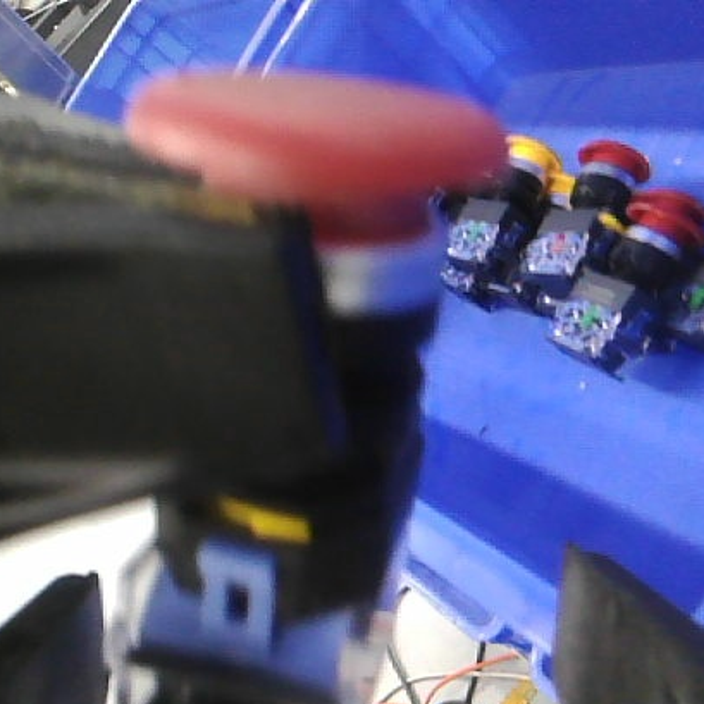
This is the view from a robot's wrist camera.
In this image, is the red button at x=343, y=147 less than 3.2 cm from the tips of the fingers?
no
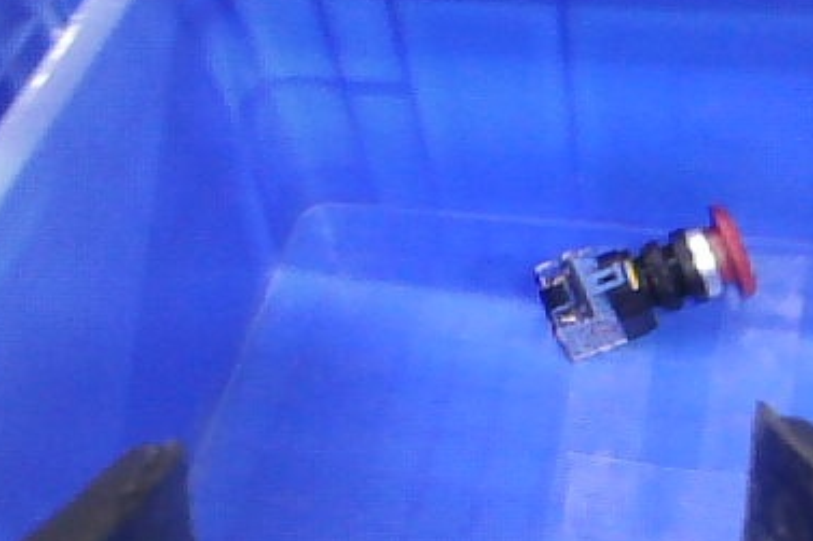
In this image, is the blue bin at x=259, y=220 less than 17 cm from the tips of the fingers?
no
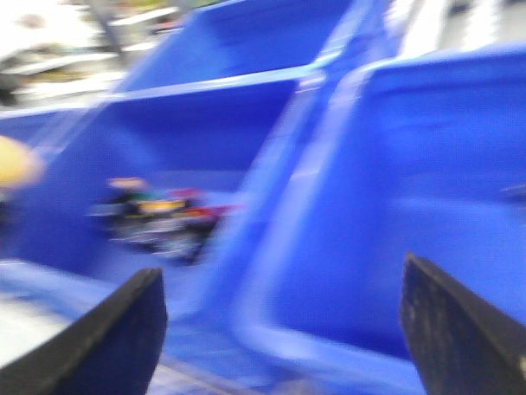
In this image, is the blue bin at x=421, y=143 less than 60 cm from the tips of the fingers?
yes
